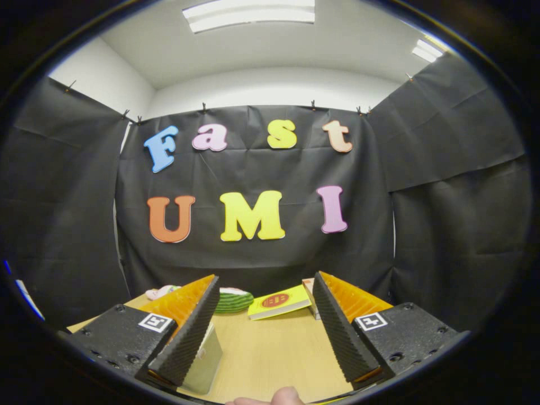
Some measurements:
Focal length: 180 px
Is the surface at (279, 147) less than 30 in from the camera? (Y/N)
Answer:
N
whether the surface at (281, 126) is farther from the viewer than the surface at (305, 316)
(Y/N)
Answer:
Y
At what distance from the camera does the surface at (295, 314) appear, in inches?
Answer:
25.4
